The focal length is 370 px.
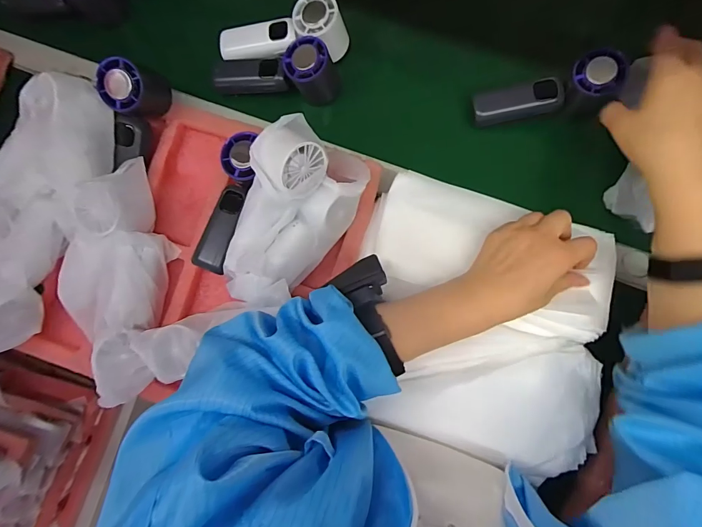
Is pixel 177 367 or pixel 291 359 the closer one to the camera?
pixel 291 359

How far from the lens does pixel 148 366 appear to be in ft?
1.200

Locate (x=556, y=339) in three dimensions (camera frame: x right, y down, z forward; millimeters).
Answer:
(207, 76, 373)

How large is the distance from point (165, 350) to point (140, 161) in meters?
0.211

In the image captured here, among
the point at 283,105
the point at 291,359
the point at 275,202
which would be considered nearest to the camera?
the point at 291,359

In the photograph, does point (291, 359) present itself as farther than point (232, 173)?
No

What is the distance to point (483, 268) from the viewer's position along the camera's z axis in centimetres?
33.7

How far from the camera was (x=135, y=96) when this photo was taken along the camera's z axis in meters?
0.397

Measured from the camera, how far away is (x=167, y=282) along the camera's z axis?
426 mm

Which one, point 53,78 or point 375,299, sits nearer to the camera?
point 375,299

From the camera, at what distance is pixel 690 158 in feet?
0.970

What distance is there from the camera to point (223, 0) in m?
0.718

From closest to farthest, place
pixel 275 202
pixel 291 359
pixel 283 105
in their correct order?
1. pixel 291 359
2. pixel 275 202
3. pixel 283 105

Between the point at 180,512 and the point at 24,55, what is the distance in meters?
0.649

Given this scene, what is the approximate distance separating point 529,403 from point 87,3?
70.8cm

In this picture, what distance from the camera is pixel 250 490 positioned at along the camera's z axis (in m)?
0.214

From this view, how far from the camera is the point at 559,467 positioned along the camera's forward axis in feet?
1.156

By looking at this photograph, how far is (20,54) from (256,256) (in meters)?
0.484

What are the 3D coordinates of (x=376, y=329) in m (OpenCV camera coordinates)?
(0.022, 0.058, 0.323)

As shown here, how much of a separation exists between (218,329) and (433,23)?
47.8 centimetres

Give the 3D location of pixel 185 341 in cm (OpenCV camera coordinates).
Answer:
(-16.7, 7.9, 37.4)

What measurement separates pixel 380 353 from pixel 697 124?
1.046ft

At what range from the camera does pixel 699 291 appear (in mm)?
301
